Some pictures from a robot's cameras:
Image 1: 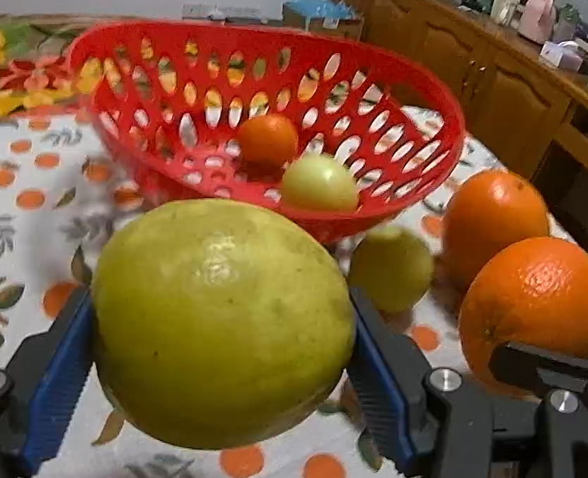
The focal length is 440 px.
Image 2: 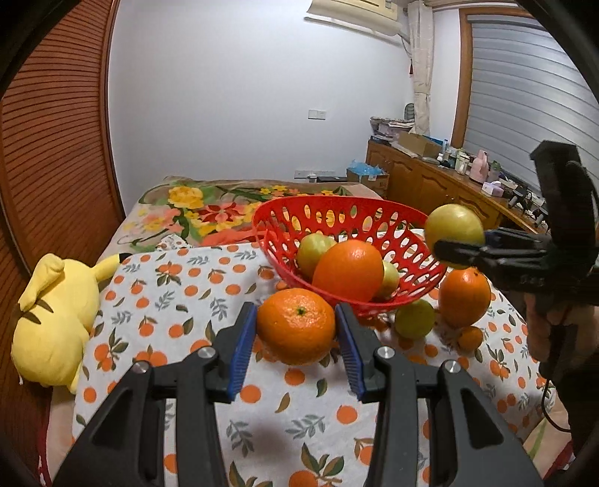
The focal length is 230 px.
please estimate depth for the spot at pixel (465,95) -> It's roughly 121.4 centimetres from the lens.
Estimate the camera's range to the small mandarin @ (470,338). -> I'd say 21.5 centimetres.
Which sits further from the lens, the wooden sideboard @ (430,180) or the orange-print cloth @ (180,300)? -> The farther one is the wooden sideboard.
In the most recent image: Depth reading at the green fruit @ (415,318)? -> Its depth is about 22.8 centimetres.
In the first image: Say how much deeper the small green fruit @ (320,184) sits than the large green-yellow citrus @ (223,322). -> That's about 18.7 centimetres.
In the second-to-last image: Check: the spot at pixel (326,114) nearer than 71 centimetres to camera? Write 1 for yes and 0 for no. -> 1
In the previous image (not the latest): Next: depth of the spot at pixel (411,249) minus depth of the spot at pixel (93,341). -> About 15.3 centimetres further away.
